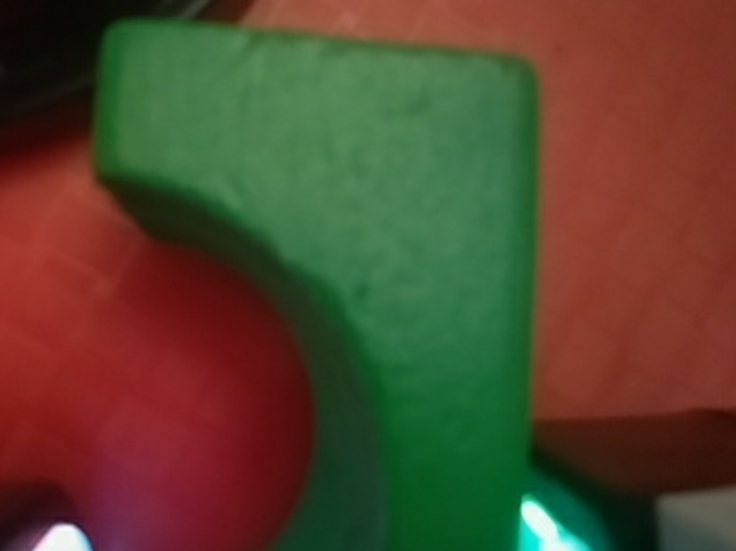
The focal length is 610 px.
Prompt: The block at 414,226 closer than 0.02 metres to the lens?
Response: No.

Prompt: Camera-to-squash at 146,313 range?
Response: I can't spot any squash.

